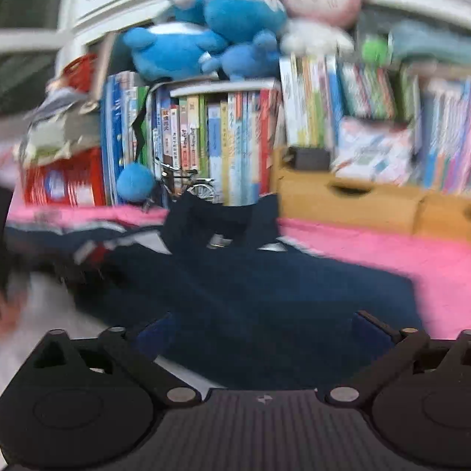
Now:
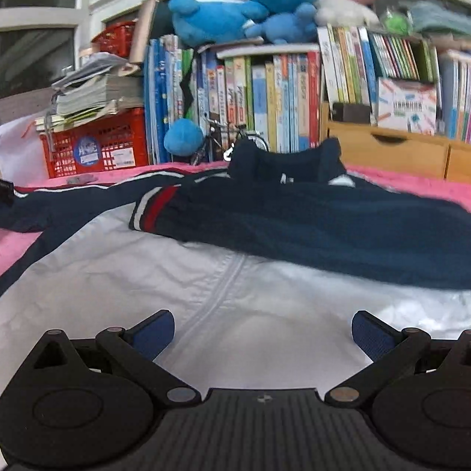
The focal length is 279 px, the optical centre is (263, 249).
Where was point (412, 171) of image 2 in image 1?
[374, 227]
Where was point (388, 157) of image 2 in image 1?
[346, 212]
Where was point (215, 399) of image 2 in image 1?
on the gripper
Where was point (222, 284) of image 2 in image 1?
hidden
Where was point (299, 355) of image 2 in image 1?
hidden
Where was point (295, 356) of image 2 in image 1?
hidden
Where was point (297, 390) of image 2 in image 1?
on the gripper
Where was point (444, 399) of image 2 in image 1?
on the gripper
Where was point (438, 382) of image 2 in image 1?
on the gripper
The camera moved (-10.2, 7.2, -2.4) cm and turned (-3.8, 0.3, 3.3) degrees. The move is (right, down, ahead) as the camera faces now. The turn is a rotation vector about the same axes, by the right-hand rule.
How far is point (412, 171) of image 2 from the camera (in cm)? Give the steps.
Match in image 1: (374, 227)
Lens distortion: too large to triangulate
Depth: about 45.9 cm
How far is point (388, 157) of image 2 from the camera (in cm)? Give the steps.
Match in image 1: (346, 212)
Lens distortion: too large to triangulate
Depth: about 46.0 cm
